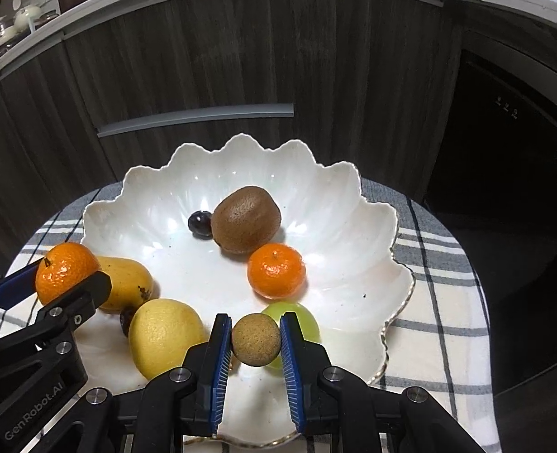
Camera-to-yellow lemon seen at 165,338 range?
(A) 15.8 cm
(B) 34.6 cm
(A)
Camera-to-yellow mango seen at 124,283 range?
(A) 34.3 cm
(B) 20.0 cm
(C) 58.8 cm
(B)
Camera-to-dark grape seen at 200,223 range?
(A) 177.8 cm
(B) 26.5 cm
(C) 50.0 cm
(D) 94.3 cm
(B)
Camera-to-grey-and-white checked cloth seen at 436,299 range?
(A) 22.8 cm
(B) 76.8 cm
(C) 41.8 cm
(A)
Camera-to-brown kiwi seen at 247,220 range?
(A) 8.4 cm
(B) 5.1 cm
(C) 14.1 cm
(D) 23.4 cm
(D)
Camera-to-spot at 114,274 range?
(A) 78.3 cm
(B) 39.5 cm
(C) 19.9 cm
(C)
